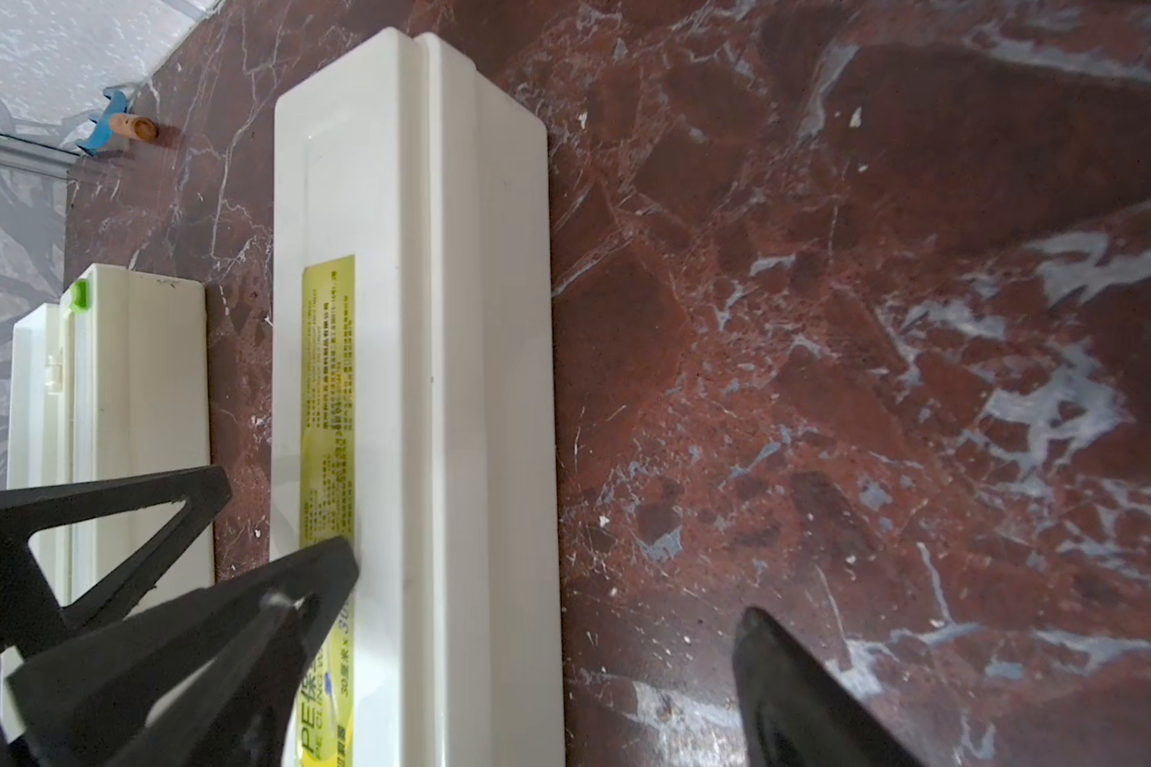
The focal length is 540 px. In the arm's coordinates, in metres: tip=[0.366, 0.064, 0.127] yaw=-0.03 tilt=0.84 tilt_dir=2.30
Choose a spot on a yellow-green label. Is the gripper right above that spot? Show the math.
Yellow-green label: at (327, 489)
Going straight down, the gripper lands at: (720, 509)
Error right in the image: about -0.101 m
Error up in the image: about 0.007 m
Image right, in the arm's axes = (cos(yaw), sin(yaw)) = (cos(-0.03), sin(-0.03)) = (1.000, -0.030)
Image up, in the arm's axes = (-sin(yaw), cos(yaw)) = (0.030, 1.000)
Move = error right * image right + error up * image up = -0.101 * (1.000, -0.030) + 0.007 * (0.030, 1.000) = (-0.101, 0.010) m
Goal = tip + move = (0.366, 0.064) + (-0.101, 0.010) = (0.265, 0.074) m
Distance to move = sqrt((-0.101)^2 + 0.010^2) = 0.101 m
Lined up (within 0.02 m)? 0.101 >= 0.02, so no
